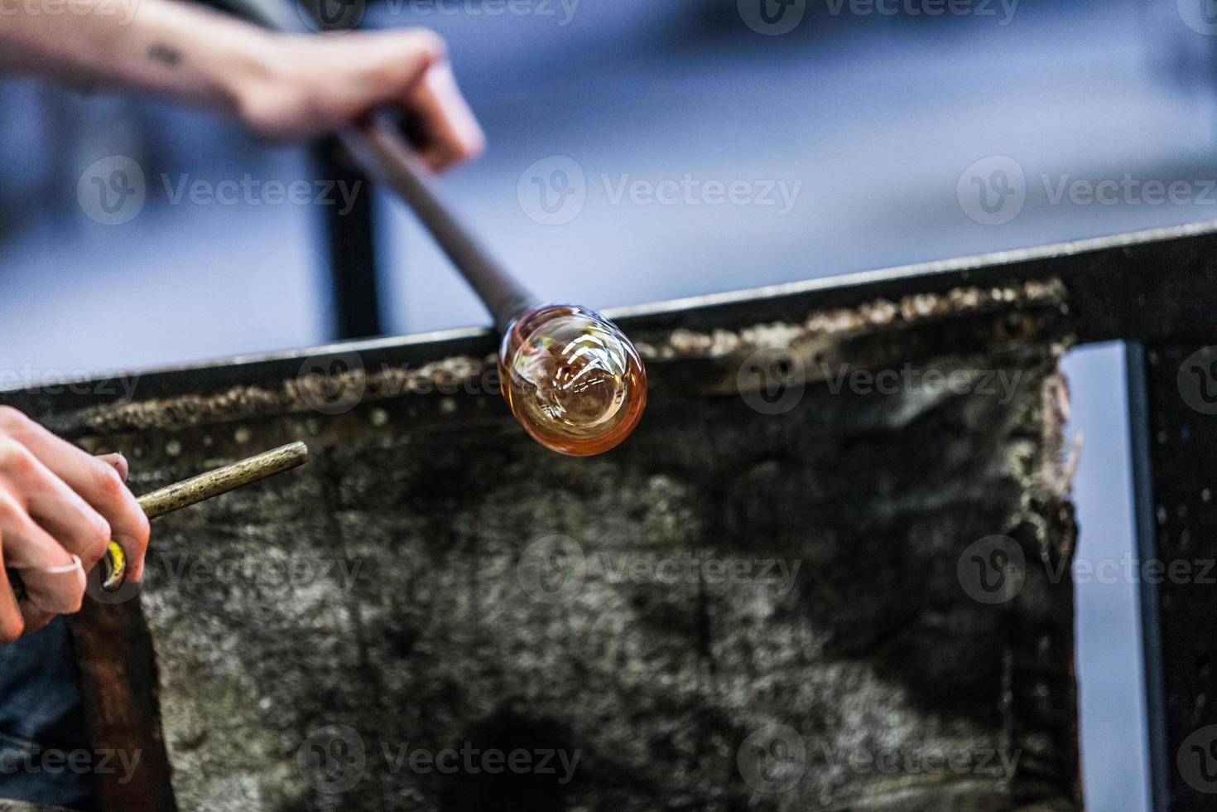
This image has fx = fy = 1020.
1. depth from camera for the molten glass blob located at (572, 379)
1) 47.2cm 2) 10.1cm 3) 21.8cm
1)
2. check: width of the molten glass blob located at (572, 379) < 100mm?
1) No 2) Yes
2)
